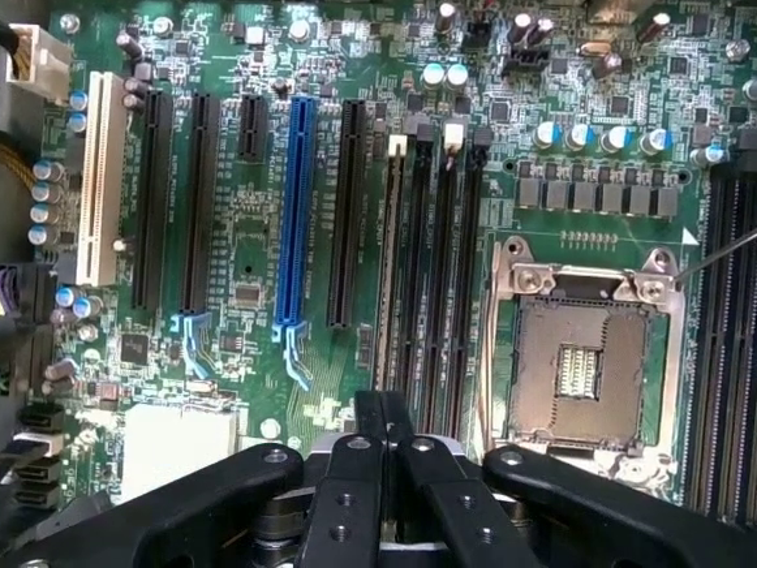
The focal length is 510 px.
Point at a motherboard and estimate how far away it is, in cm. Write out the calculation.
Pixel: (309, 203)
Opposite edges: (39, 220), (715, 225)
Apparent size = √((715 − 39)² + (225 − 220)²) = 676 px
Actual size ≈ 27.1 cm
Distance from the camera = focal length × actual size / apparent size = 510 × 27.1 / 676 = 20.4 cm
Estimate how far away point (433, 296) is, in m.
0.205
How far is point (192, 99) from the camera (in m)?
0.206
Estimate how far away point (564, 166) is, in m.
0.202
